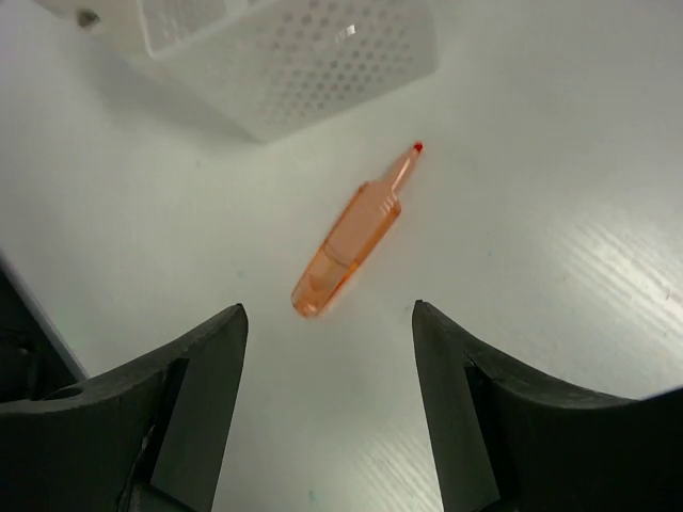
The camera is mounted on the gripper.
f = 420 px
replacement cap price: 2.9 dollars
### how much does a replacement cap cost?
a replacement cap costs 2.9 dollars.

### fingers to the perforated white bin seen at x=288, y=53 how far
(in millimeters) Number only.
121

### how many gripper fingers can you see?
there are two gripper fingers in view.

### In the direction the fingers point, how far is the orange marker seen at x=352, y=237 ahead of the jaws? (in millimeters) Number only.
83

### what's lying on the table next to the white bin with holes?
an orange see-through tube with a red tip

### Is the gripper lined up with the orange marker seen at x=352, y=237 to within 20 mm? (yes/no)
no

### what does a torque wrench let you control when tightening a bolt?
it lets you control how much turning force goes into the bolt.

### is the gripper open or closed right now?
it's open

